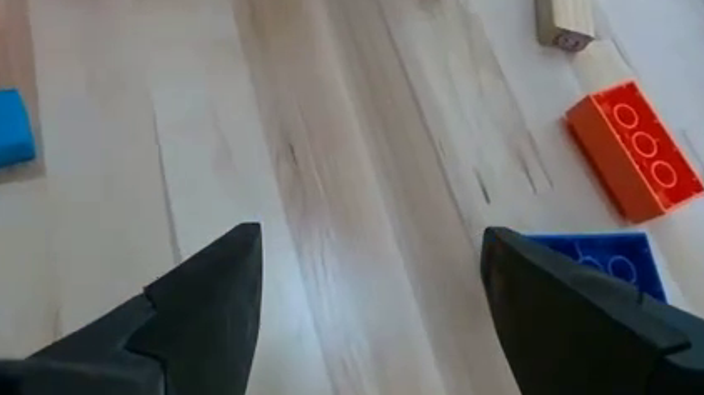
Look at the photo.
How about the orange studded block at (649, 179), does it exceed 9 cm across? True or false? false
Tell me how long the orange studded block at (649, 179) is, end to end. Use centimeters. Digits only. 6
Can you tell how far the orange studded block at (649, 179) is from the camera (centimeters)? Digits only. 25
